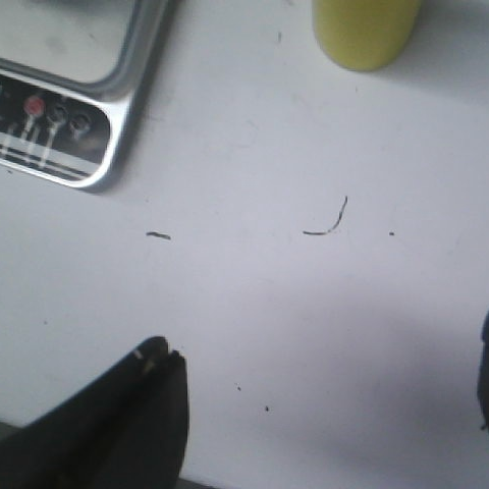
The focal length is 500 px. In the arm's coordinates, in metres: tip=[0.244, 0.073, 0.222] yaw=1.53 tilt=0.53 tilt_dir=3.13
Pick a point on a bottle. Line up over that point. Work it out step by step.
Bottle: pixel (362, 35)
Spot straight below the gripper: (336, 336)
Offset right in the picture ~ 0.017 m
Offset up in the picture ~ 0.165 m
Picture right, in the arm's axes = (cos(yaw), sin(yaw)) = (cos(1.53), sin(1.53)) = (0.041, 0.999)
Picture up, in the arm's axes = (-sin(yaw), cos(yaw)) = (-0.999, 0.041)
Move = offset right * picture right + offset up * picture up = 0.017 * (0.041, 0.999) + 0.165 * (-0.999, 0.041) = (-0.164, 0.024) m
Goal = tip + move = (0.244, 0.073) + (-0.164, 0.024) = (0.080, 0.097) m
Distance to move = sqrt((-0.164)**2 + 0.024**2) = 0.166 m
Already lined up (within 0.02 m)? 0.166 >= 0.02, so no
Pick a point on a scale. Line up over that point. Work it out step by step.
Scale: pixel (72, 56)
Spot straight below the gripper: (336, 336)
Offset right in the picture ~ -0.147 m
Offset up in the picture ~ 0.162 m
Picture right, in the arm's axes = (cos(yaw), sin(yaw)) = (cos(1.53), sin(1.53)) = (0.041, 0.999)
Picture up, in the arm's axes = (-sin(yaw), cos(yaw)) = (-0.999, 0.041)
Move = offset right * picture right + offset up * picture up = -0.147 * (0.041, 0.999) + 0.162 * (-0.999, 0.041) = (-0.168, -0.140) m
Goal = tip + move = (0.244, 0.073) + (-0.168, -0.140) = (0.076, -0.067) m
Distance to move = sqrt((-0.168)**2 + (-0.140)**2) = 0.219 m
Already lined up (within 0.02 m)? 0.219 >= 0.02, so no
